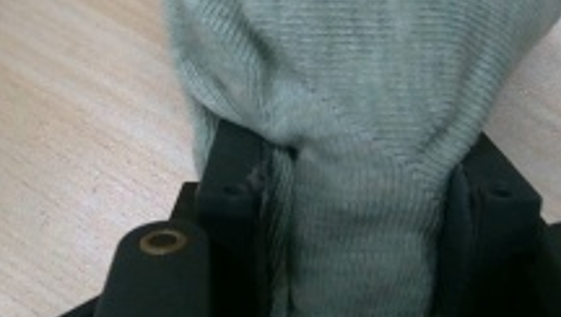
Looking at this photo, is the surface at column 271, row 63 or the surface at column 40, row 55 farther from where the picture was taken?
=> the surface at column 40, row 55
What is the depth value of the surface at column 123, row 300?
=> 64 mm
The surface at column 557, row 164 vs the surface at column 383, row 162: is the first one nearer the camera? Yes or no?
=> no
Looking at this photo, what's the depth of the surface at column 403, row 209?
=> 83 mm
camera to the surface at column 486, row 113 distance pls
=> 88 mm
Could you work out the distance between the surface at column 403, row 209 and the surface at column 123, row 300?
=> 41 mm
